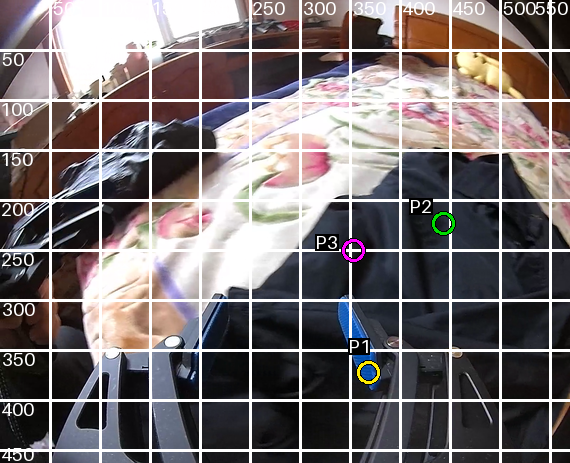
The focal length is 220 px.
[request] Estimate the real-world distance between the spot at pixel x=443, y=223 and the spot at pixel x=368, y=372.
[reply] 203 mm.
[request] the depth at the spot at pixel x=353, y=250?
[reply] 188 mm.
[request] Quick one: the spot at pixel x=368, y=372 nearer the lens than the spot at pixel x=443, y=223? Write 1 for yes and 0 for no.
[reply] 1
